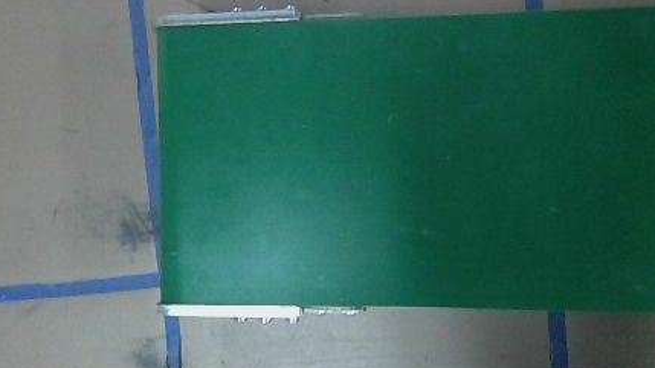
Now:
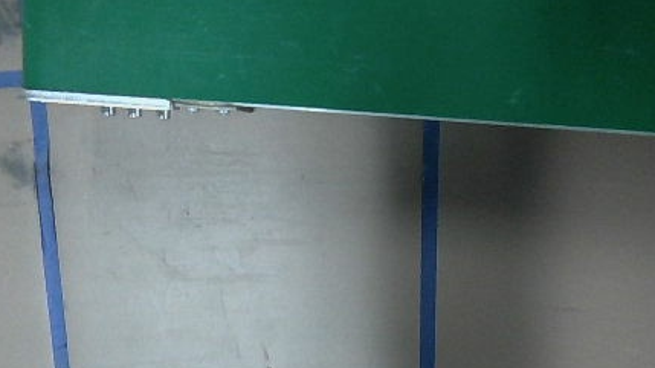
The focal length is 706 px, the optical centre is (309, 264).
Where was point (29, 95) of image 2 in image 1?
[167, 309]
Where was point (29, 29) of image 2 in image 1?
[167, 251]
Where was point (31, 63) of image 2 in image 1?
[169, 281]
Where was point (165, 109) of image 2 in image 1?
[293, 316]
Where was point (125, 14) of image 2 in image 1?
[255, 232]
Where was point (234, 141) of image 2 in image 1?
[356, 328]
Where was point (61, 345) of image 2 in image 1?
out of view
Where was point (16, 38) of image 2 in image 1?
[149, 244]
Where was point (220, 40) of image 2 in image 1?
[345, 250]
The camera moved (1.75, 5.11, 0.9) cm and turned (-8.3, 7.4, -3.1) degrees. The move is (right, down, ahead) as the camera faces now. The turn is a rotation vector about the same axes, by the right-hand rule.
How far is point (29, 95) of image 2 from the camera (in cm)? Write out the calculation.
Same point in image 1: (167, 309)
Lens distortion: small
With the camera's turn undone = (167, 309) rotated by (8.3, -7.4, 3.1) degrees = (69, 196)
Shift in y = 196 - 95 = 101 px
Pixels from centre = 196 - 264 = -68 px
Depth = (focal length * move down - pixels from centre * move ahead) / shift = (706 * 5.11 - (-68) * 0.9) / 101 = (3607.66 - (-61.2)) / 101 = 3668.86 / 101 = 36.3 cm
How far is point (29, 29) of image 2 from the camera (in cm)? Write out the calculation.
Same point in image 1: (167, 251)
Lens distortion: small
With the camera's turn undone = (167, 251) rotated by (8.3, -7.4, 3.1) degrees = (70, 135)
Shift in y = 135 - 29 = 106 px
Pixels from centre = 135 - 264 = -129 px
Depth = (focal length * move down - pixels from centre * move ahead) / shift = (706 * 5.11 - (-129) * 0.9) / 106 = (3607.66 - (-116.1)) / 106 = 3723.76 / 106 = 35.1 cm
